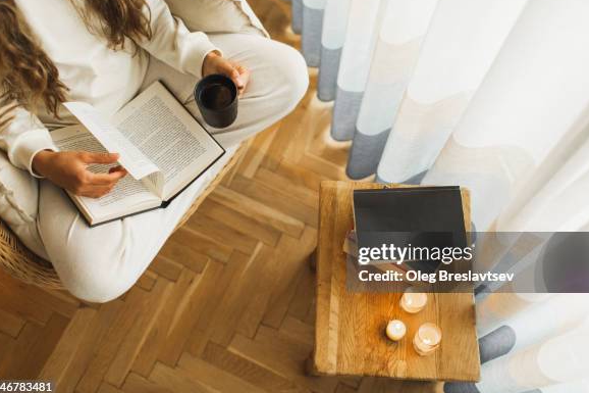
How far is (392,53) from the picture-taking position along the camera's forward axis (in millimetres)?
1079

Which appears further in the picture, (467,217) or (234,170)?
(234,170)

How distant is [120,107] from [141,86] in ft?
0.23

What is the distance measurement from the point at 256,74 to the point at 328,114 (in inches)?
18.4

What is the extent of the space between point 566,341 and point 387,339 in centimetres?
28

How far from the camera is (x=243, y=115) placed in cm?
115

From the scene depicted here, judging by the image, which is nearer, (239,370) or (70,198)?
(70,198)

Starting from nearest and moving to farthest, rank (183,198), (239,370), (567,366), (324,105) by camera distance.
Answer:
(567,366) → (183,198) → (239,370) → (324,105)

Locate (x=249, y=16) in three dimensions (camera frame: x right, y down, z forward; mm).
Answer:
(-93, -369, 1167)

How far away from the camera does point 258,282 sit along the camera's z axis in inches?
55.4

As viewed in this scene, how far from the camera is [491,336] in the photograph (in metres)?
1.15

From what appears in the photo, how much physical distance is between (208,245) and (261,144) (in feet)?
1.03

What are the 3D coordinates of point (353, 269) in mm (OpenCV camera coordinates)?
(104, 131, 1014)

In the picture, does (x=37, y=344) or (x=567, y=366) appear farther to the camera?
(x=37, y=344)

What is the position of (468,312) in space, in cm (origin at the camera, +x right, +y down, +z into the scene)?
(30, 20, 100)

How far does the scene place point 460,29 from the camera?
87 centimetres

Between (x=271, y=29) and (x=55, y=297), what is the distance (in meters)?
0.95

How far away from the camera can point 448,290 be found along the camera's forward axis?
3.31ft

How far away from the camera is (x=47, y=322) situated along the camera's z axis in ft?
4.48

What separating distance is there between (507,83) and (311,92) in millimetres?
811

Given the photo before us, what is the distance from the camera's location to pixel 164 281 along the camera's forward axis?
141cm

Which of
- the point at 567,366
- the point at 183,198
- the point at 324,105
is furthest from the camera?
the point at 324,105

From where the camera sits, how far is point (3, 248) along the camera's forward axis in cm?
97
